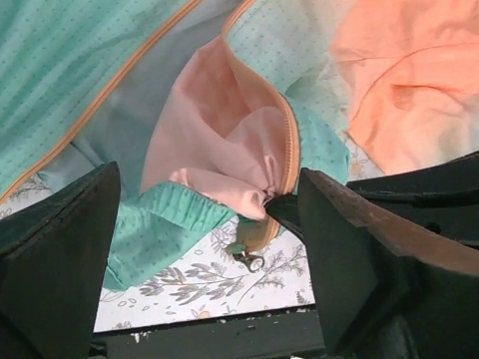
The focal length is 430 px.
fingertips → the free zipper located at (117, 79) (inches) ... 7.5
